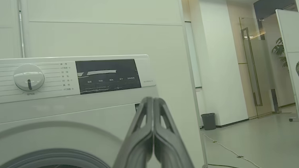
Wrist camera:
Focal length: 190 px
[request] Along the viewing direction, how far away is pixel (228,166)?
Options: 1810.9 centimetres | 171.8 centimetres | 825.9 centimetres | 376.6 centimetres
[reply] 171.8 centimetres
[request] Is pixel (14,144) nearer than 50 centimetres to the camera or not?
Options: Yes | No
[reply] Yes
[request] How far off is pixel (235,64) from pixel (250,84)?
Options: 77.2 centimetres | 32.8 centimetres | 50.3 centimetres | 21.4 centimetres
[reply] 50.3 centimetres
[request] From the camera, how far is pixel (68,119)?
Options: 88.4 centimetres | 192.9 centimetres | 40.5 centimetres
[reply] 40.5 centimetres
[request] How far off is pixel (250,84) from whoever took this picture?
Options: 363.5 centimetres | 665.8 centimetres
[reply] 363.5 centimetres
